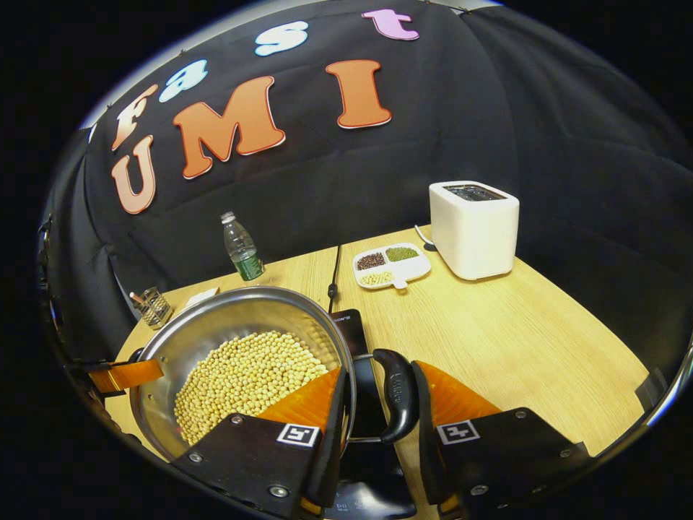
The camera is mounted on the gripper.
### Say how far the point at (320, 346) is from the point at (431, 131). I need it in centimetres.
approx 71.1 cm

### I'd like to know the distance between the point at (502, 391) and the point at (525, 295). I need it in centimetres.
Around 19.8 cm.

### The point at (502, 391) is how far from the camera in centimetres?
17.7 cm.

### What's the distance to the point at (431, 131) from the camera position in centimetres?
57.2 cm.

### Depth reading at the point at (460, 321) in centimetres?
Roughly 30.1 cm from the viewpoint.

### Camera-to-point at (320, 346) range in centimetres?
Around 22.0 cm.

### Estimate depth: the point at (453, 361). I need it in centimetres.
24.3 cm, roughly.

